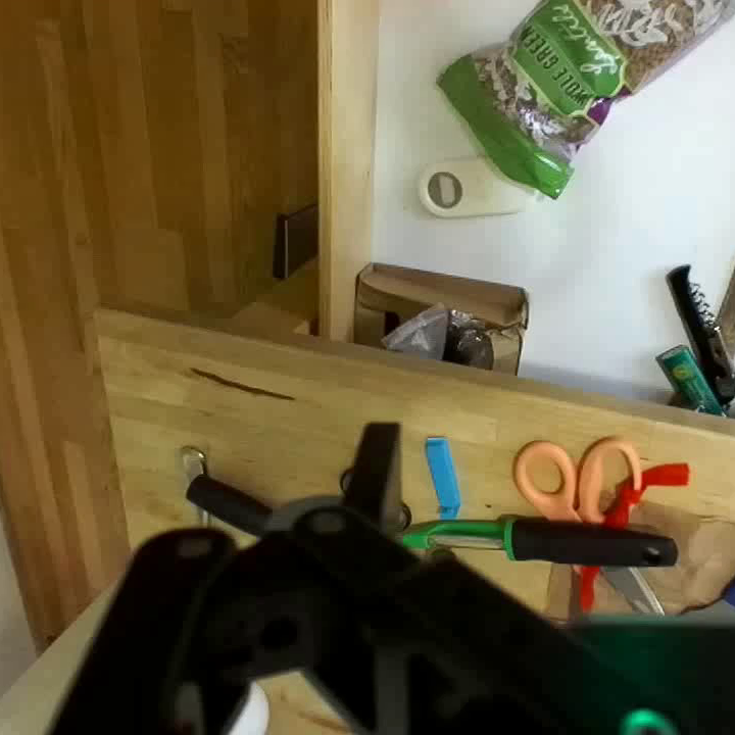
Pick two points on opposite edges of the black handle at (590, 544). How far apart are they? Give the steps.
Real size ≈ 11.0 cm
Opposite edges: (512, 538), (677, 551)
Size in the image = √((677 - 512)² + (551 - 538)²) = 166 px
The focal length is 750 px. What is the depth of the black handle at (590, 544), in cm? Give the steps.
Distance from the camera = focal length × real size / size in the image = 750 × 11.0 / 166 = 49.7 cm
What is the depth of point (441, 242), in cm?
66.9
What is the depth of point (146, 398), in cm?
58.9
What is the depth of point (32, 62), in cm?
154.0
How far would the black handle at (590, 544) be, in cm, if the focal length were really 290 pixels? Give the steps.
Distance from the camera = focal length × real size / size in the image = 290 × 11.0 / 166 = 19.2 cm
